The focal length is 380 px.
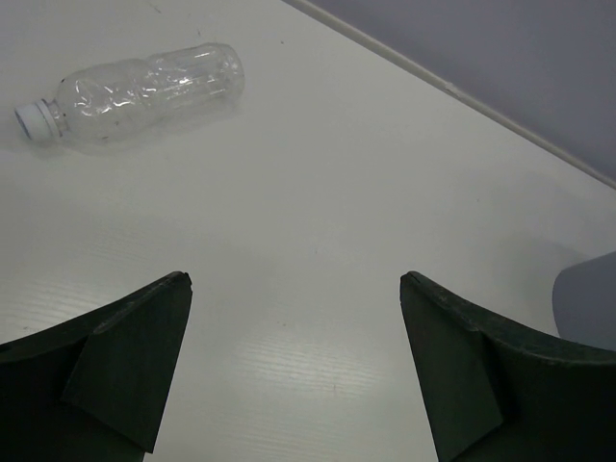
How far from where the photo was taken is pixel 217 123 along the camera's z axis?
42.4 cm

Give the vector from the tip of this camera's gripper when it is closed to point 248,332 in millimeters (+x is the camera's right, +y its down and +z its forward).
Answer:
(-54, 76, 213)

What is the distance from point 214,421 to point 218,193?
8.56 inches

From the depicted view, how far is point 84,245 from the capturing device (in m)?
0.325

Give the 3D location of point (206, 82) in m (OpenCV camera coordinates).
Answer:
(-0.110, -0.162, 0.395)

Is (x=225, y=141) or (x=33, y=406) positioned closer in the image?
(x=33, y=406)

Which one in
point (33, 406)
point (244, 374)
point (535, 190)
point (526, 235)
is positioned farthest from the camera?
point (535, 190)

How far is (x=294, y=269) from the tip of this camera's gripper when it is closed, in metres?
0.258

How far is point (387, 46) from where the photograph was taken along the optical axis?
0.631 m

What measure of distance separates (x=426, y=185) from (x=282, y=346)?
0.318m

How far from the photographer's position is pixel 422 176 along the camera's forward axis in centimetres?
54.5

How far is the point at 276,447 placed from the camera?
33.9 cm

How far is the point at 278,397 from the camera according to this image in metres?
0.355

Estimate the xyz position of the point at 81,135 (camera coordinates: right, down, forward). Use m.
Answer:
(-0.211, -0.093, 0.343)

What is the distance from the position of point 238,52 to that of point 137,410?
46.6 centimetres

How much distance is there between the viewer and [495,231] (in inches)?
22.70

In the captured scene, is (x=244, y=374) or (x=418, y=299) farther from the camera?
(x=244, y=374)

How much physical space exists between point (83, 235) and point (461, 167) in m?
0.524

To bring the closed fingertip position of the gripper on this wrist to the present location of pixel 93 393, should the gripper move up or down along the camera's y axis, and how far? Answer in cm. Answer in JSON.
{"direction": "down", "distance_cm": 1.9}

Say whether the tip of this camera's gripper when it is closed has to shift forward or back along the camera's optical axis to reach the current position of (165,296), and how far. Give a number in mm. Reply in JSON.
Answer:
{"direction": "back", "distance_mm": 25}

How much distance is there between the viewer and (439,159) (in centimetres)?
57.7

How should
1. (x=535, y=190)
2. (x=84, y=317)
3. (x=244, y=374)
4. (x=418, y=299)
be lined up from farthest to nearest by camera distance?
(x=535, y=190) > (x=244, y=374) > (x=418, y=299) > (x=84, y=317)

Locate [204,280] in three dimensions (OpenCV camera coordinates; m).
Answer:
(-0.102, 0.042, 0.361)

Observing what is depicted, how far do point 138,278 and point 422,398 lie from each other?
32.7 centimetres

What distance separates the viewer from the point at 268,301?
38.1cm

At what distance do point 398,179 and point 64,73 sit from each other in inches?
15.93
